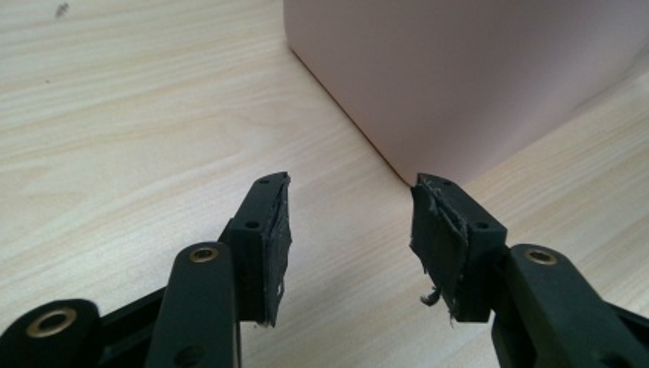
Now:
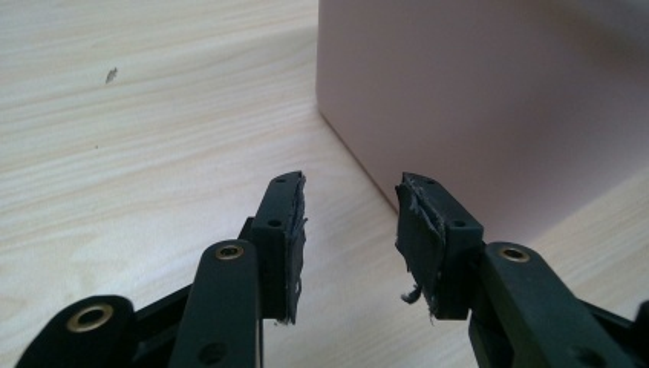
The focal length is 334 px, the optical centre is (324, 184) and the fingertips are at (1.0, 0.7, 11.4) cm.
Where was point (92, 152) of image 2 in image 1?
[43, 87]
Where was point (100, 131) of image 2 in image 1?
[51, 65]
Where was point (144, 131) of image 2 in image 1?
[101, 65]
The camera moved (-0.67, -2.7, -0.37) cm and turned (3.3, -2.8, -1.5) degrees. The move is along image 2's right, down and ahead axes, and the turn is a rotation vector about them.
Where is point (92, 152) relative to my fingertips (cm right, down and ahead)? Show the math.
Same point in image 1: (43, 87)
Lens distortion: small
Corrected for the turn = (43, 87) rotated by (-3.3, 2.8, 1.5) degrees = (76, 104)
Disparity in y = 104 − 152 = -48 px
Pixels from centre = 104 − 184 = -80 px
Depth = (focal length × move down − pixels from centre × move ahead) / disparity = (334 × (-2.7) − (-80) × (-0.37)) / (-48) = (-901.8 − 29.6) / (-48) = -931.4 / (-48) = 19.4 cm
Right of the camera ≈ -13.7 cm
Down from the camera ≈ -1.9 cm
Offset = (right, down, depth) − fingertips = (-13.7, -1.9, 19.4) − (1.0, 0.7, 11.4) = (-14.7, -2.6, 8.0) cm
Would closing now pinch that exact spot? no
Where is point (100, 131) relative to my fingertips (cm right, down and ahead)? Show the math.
Same point in image 1: (51, 65)
Lens distortion: small
Corrected for the turn = (51, 65) rotated by (-3.3, 2.8, 1.5) degrees = (85, 84)
Disparity in y = 84 − 131 = -47 px
Pixels from centre = 84 − 184 = -100 px
Depth = (focal length × move down − pixels from centre × move ahead) / disparity = (334 × (-2.7) − (-100) × (-0.37)) / (-47) = (-901.8 − 37) / (-47) = -938.8 / (-47) = 20.0 cm
Right of the camera ≈ -13.6 cm
Down from the camera ≈ -3.2 cm
Offset = (right, down, depth) − fingertips = (-13.6, -3.2, 20.0) − (1.0, 0.7, 11.4) = (-14.6, -3.9, 8.6) cm
Would closing now pinch that exact spot? no
